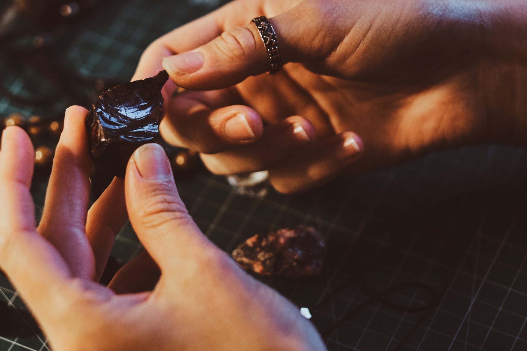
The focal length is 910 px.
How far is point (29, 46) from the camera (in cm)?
40.9
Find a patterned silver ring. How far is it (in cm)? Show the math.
Pixel: (269, 43)
Edge pixels: (260, 15), (277, 71)
Size in the image = √((277 - 260)² + (71 - 15)²) = 59 px
Physical size ≈ 2.1 cm
Depth = focal length × physical size / size in the image = 910 × 2.1 / 59 = 32.4 cm
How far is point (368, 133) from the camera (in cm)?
37.2
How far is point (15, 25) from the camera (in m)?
0.418
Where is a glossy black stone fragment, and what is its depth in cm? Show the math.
Pixel: (125, 121)
Edge pixels: (98, 162), (161, 70)
Size in the image = √((161 - 98)² + (162 - 70)²) = 112 px
Physical size ≈ 3.8 cm
Depth = focal length × physical size / size in the image = 910 × 3.8 / 112 = 30.9 cm
